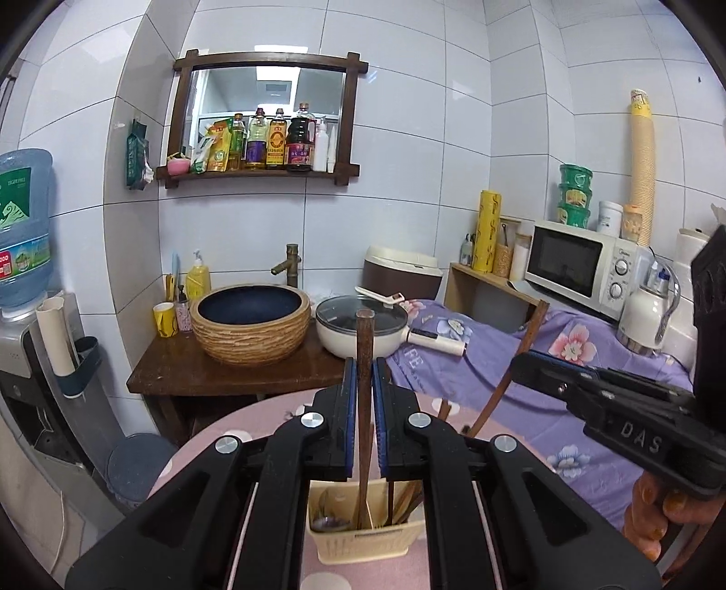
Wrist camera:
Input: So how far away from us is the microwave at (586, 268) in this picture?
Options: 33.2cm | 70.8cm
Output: 70.8cm
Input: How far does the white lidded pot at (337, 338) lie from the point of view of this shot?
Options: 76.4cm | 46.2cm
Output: 76.4cm
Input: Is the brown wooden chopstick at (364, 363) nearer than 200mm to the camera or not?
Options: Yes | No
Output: Yes
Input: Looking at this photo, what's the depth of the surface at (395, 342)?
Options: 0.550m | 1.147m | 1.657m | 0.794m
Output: 0.794m
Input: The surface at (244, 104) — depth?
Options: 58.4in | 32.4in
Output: 32.4in
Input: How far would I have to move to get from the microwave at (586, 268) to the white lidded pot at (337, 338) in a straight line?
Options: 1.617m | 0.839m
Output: 0.839m
